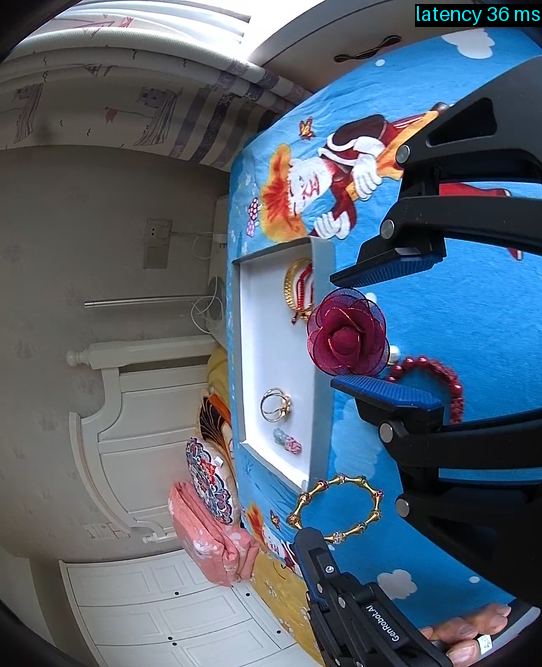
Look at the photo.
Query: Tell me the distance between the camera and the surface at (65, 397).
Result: About 29.1 in.
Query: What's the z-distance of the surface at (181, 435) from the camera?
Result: The depth is 41.5 in.
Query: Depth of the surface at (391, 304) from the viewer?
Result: The surface at (391, 304) sits about 7.8 in away.
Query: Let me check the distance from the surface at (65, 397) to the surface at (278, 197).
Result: The distance is about 40.8 in.
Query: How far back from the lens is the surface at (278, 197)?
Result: 12.3 in, roughly.
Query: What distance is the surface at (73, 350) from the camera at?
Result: The camera is 28.0 in from the surface at (73, 350).
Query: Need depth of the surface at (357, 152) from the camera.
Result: The surface at (357, 152) sits about 7.9 in away.
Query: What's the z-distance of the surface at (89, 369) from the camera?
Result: It's 30.6 in away.
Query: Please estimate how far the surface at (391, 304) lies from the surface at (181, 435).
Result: Around 44.2 in, point to point.
